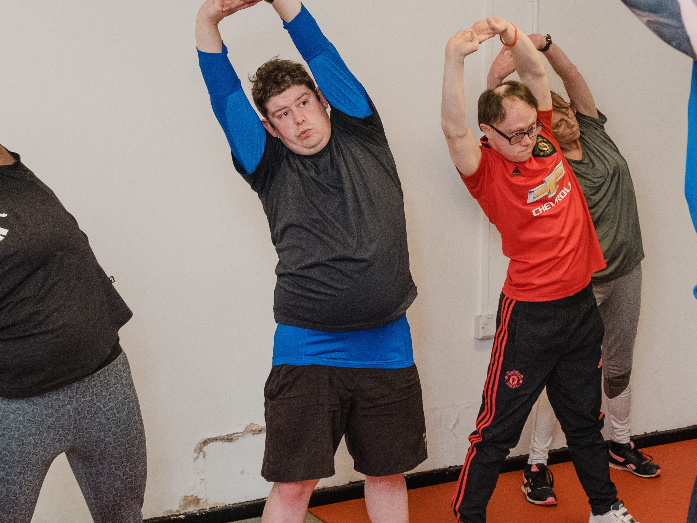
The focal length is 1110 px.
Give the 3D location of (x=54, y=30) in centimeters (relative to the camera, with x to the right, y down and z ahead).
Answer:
(-97, -77, 379)

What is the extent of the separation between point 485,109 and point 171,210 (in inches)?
46.1

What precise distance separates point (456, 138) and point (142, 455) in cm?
130

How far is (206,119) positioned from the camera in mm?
4023

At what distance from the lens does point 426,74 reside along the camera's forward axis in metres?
4.36

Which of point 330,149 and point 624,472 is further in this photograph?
point 624,472

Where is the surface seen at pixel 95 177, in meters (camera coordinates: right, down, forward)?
(-0.84, -0.29, 3.89)

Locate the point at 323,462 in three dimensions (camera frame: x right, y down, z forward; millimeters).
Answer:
(-62, 559, 3246)

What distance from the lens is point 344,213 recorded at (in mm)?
3236

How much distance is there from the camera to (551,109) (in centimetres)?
397

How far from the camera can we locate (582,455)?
12.6 ft

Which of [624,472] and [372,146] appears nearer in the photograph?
[372,146]

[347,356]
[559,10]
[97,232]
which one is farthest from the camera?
[559,10]

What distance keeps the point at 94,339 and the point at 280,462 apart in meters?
0.66

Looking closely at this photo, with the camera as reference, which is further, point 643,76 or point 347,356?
point 643,76

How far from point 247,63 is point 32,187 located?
1.33m

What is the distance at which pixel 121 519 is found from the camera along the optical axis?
294cm

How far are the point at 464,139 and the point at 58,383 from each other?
4.57 ft

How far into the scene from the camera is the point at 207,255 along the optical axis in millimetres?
4096

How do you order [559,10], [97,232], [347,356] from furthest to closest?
[559,10]
[97,232]
[347,356]

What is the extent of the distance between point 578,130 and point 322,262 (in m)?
1.53

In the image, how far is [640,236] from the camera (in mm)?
4484

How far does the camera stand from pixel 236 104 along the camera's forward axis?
3.21m
